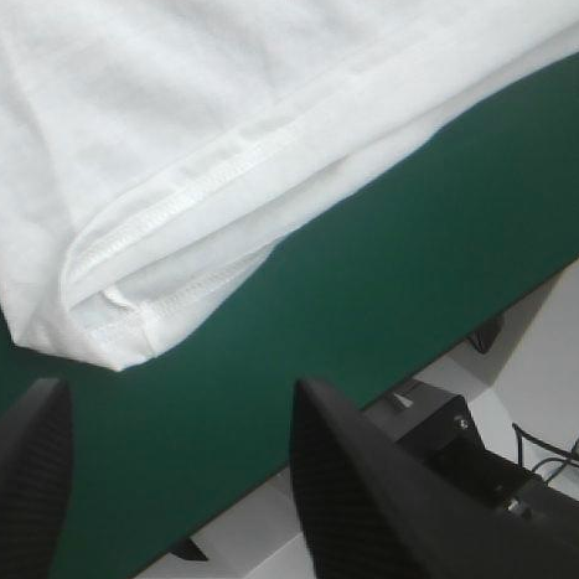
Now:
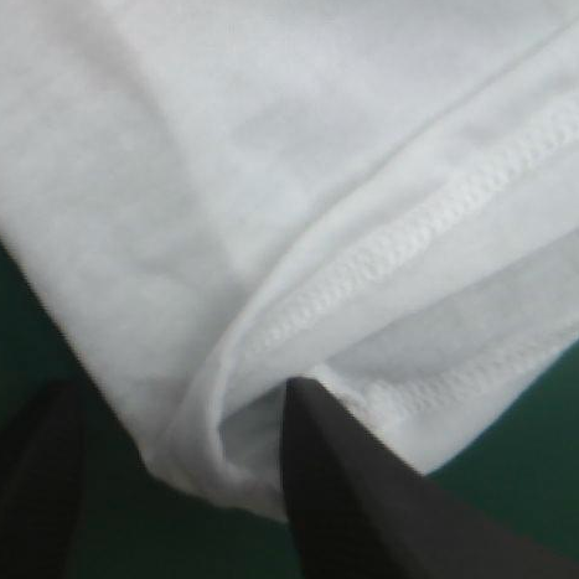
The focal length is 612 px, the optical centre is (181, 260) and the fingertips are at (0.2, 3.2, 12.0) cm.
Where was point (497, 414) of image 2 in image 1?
[205, 317]
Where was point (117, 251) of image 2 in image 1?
[14, 205]
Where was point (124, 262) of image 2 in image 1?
[17, 212]
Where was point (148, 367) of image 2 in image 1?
[22, 275]
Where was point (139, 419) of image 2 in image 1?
[14, 308]
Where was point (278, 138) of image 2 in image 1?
[98, 161]
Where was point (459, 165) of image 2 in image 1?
[181, 185]
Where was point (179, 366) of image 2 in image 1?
[38, 277]
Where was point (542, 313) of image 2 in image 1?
[219, 259]
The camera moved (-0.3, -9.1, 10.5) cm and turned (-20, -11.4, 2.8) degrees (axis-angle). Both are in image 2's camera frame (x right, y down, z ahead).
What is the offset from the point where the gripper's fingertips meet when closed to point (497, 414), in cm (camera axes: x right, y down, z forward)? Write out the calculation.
Match in image 1: (205, 317)
Lens distortion: small
With the camera's turn undone = (205, 317) rotated by (20, 11.4, -2.8) degrees = (331, 93)
Shift in y = 93 − 414 = -321 px
Pixels from centre = 93 − 260 = -167 px
Depth = (focal length × move down − pixels from centre × move ahead) ÷ shift = (612 × (-9.1) − (-167) × 10.5) ÷ (-321) = (-5569.2 − (-1753.5)) ÷ (-321) = -3815.7 ÷ (-321) = 11.9 cm
Right of the camera = (x − centre x) × depth ÷ focal length = (497 − 181) × 11.9 ÷ 612 = 6.1 cm
Down from the camera = (y − centre y) × depth ÷ focal length = (414 − 260) × 11.9 ÷ 612 = 3.0 cm
From the fingertips = (right, down, depth) − fingertips = (6.1, 3.0, 11.9) − (0.2, 3.2, 12.0) = (5.9, -0.2, -0.1) cm
If I closed now, would that point be between the fingertips? no
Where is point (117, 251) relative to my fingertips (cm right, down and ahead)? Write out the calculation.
Match in image 1: (14, 205)
Lens distortion: small
With the camera's turn undone = (14, 205) rotated by (20, 11.4, -2.8) degrees = (123, -15)
Shift in y = -15 − 251 = -266 px
Pixels from centre = -15 − 260 = -275 px
Depth = (focal length × move down − pixels from centre × move ahead) ÷ shift = (612 × (-9.1) − (-275) × 10.5) ÷ (-266) = (-5569.2 − (-2887.5)) ÷ (-266) = -2681.7 ÷ (-266) = 10.1 cm
Right of the camera = (x − centre x) × depth ÷ focal length = (117 − 181) × 10.1 ÷ 612 = -1.1 cm
Down from the camera = (y − centre y) × depth ÷ focal length = (251 − 260) × 10.1 ÷ 612 = -0.1 cm
From the fingertips = (right, down, depth) − fingertips = (-1.1, -0.1, 10.1) − (0.2, 3.2, 12.0) = (-1.3, -3.3, -1.9) cm
If I closed now, would that point be between the fingertips? no
